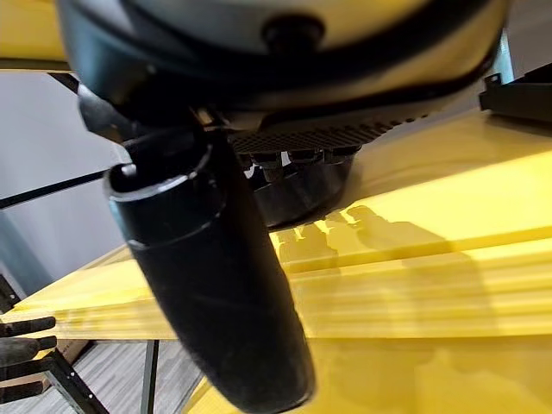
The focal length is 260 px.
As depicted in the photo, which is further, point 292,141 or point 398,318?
point 398,318

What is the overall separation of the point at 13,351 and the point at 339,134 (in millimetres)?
384

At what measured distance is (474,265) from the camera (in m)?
0.12

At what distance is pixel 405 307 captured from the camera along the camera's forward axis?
14.2cm

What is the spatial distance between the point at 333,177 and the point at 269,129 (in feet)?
0.55

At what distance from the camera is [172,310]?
0.220 feet

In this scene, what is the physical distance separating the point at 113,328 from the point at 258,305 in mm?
296

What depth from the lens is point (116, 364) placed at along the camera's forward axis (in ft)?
4.38

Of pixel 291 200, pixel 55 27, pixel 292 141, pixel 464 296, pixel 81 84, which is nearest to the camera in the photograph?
pixel 81 84

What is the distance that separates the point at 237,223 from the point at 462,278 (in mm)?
123

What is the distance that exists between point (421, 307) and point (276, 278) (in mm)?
108

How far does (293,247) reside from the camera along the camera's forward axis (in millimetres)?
199

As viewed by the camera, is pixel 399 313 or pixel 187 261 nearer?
pixel 187 261

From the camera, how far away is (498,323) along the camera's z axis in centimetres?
12.7

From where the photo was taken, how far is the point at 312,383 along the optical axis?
0.263 ft

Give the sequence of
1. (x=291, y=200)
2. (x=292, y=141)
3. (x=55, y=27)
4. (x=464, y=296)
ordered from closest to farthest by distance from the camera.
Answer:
(x=292, y=141), (x=464, y=296), (x=291, y=200), (x=55, y=27)

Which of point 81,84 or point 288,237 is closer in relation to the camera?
point 81,84

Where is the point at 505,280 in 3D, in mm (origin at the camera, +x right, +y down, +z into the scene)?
(107, 31, 119)

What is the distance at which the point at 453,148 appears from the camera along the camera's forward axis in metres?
0.27

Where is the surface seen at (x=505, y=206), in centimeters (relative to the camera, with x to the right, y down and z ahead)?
(12.7, -0.4, 14.2)

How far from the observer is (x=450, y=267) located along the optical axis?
0.13 meters

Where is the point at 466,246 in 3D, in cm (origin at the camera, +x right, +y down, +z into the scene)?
(9.6, 1.6, 13.0)

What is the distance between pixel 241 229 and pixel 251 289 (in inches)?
0.62
